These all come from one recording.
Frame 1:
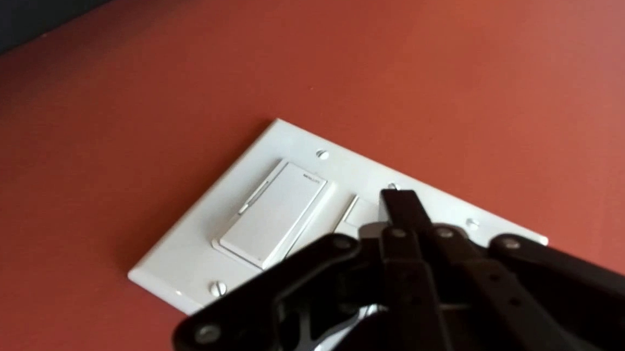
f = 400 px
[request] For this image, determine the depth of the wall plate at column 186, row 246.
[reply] About 18.5 cm.
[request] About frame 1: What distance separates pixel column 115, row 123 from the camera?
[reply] About 23.8 cm.
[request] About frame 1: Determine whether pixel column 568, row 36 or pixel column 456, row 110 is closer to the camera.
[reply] Pixel column 456, row 110.
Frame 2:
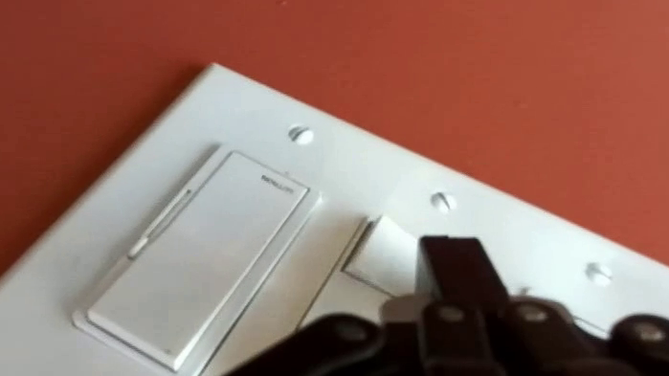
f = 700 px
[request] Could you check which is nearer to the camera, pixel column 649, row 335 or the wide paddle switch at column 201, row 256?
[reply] Pixel column 649, row 335.
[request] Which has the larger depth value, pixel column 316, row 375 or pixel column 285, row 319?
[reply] Pixel column 285, row 319.
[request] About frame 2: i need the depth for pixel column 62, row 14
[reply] About 22.9 cm.
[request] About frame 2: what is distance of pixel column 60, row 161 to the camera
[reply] About 19.5 cm.
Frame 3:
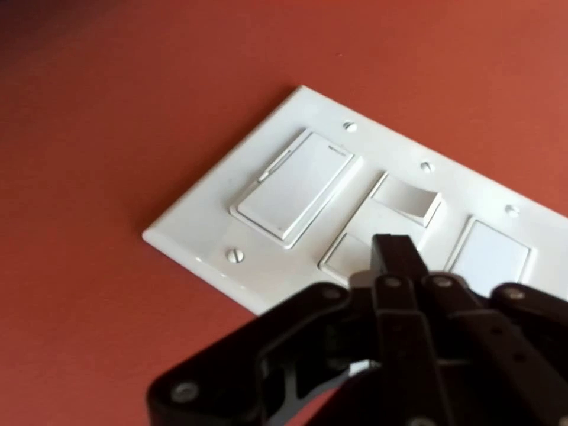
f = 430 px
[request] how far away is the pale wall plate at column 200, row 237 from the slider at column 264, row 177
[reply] About 4.1 cm.
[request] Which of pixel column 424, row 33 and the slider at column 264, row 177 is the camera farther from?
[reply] Pixel column 424, row 33.
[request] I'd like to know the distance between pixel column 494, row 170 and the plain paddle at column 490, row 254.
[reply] About 5.5 cm.
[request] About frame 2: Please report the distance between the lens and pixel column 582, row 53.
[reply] About 24.5 cm.
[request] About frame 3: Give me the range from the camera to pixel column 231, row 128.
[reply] About 22.6 cm.
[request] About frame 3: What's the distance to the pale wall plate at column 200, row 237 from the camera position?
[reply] About 18.3 cm.
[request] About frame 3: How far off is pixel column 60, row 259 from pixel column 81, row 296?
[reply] About 2.0 cm.
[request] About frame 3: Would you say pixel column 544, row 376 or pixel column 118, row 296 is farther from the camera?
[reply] Pixel column 118, row 296.
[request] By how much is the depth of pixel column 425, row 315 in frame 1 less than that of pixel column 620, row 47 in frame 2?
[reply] 16.6 cm.
